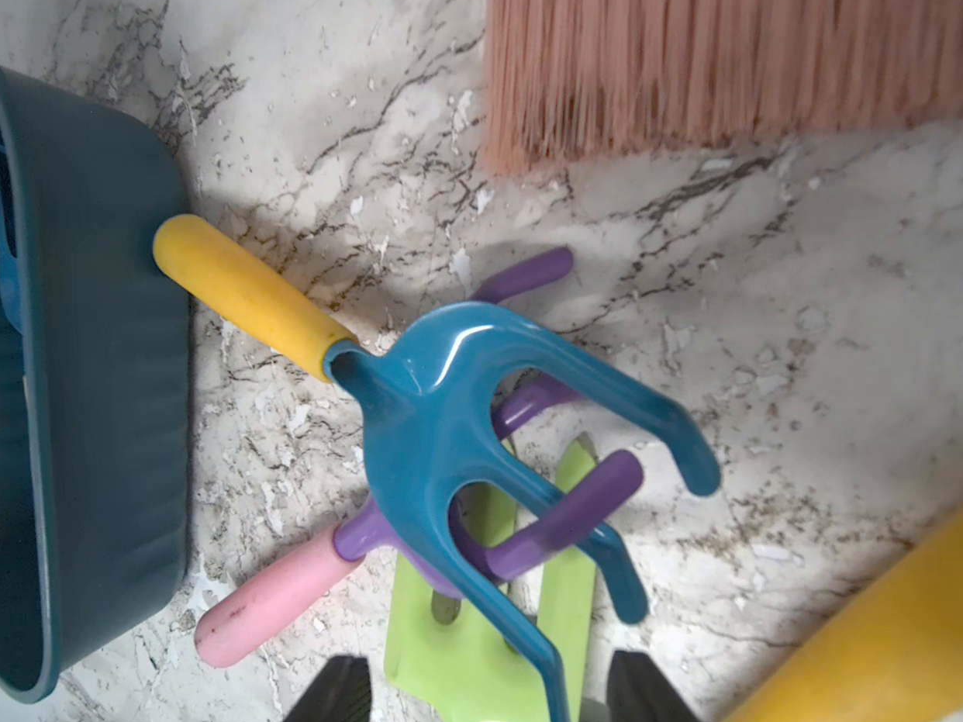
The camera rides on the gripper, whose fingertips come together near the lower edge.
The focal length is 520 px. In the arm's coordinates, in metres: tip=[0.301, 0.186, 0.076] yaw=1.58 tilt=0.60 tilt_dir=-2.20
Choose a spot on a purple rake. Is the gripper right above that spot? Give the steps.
Purple rake: at (562, 517)
Spot straight below the gripper: (582, 558)
Offset right in the picture ≈ 0.006 m (as if seen from straight overhead; perspective puts the point's pixel left of the landing spot)
Offset up in the picture ≈ 0.023 m
Picture right, in the arm's axes = (cos(yaw), sin(yaw)) = (cos(1.58), sin(1.58)) = (-0.009, 1.000)
Picture up, in the arm's axes = (-sin(yaw), cos(yaw)) = (-1.000, -0.009)
Move = offset right × picture right + offset up × picture up = 0.006 × (-0.009, 1.000) + 0.023 × (-1.000, -0.009) = (-0.023, 0.006) m
Goal = tip + move = (0.301, 0.186) + (-0.023, 0.006) = (0.278, 0.192) m
Distance to move = √((-0.023)² + 0.006²) = 0.024 m
Lined up (within 0.02 m)? 0.024 ≥ 0.02, so no
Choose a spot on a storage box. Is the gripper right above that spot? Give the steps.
Storage box: at (112, 382)
Spot straight below the gripper: (582, 558)
Offset right in the picture ≈ -0.177 m
Offset up in the picture ≈ 0.041 m
Picture right, in the arm's axes = (cos(yaw), sin(yaw)) = (cos(1.58), sin(1.58)) = (-0.009, 1.000)
Picture up, in the arm's axes = (-sin(yaw), cos(yaw)) = (-1.000, -0.009)
Move = offset right × picture right + offset up × picture up = -0.177 × (-0.009, 1.000) + 0.041 × (-1.000, -0.009) = (-0.039, -0.177) m
Goal = tip + move = (0.301, 0.186) + (-0.039, -0.177) = (0.262, 0.009) m
Distance to move = √((-0.039)² + (-0.177)²) = 0.181 m
Lined up (within 0.02 m)? 0.181 ≥ 0.02, so no
